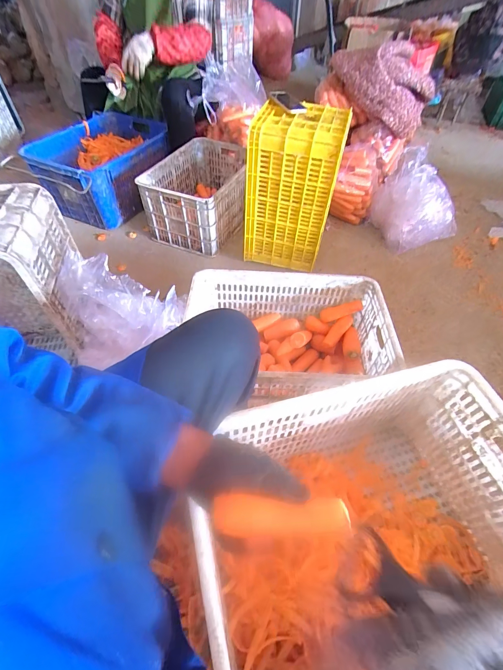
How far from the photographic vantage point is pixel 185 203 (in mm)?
1235

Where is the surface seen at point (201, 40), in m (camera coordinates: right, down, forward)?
(-0.214, -1.248, 1.345)

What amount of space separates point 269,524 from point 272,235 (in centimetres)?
109.8

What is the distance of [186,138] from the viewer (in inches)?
63.78

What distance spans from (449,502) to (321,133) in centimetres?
108.1

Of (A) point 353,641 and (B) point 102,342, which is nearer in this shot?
(A) point 353,641

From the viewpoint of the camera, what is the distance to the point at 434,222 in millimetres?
1335

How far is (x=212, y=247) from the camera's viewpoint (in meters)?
1.340

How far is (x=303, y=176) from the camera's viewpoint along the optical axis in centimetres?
104.6

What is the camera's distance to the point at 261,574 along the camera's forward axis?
629 millimetres

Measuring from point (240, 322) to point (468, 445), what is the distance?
0.587 metres

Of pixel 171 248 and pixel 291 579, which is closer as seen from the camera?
pixel 291 579

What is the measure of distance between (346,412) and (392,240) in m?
0.974

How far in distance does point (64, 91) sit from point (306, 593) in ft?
9.500

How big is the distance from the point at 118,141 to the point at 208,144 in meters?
0.497

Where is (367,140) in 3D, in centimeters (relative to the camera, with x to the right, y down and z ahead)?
(57.5, -96.6, 157.7)

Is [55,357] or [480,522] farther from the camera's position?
[480,522]

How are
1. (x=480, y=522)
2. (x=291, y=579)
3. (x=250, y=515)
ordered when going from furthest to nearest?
1. (x=480, y=522)
2. (x=291, y=579)
3. (x=250, y=515)

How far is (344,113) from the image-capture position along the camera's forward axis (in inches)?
40.94

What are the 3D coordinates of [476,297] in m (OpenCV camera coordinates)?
(0.903, -0.150, 1.273)

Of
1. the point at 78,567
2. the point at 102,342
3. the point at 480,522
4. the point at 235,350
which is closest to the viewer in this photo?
the point at 78,567

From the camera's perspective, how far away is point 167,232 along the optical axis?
4.512ft

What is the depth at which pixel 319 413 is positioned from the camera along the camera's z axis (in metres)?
0.664
